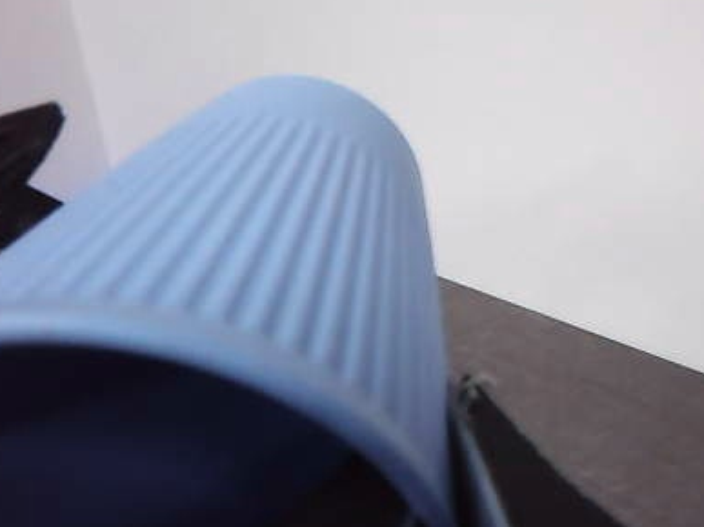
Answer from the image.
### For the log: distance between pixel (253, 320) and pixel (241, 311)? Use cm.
approximately 0.2 cm

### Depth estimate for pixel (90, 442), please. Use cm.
approximately 15.2 cm

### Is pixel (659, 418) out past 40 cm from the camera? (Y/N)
Y

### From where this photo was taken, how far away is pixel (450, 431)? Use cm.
approximately 11.3 cm

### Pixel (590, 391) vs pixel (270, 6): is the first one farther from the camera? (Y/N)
N

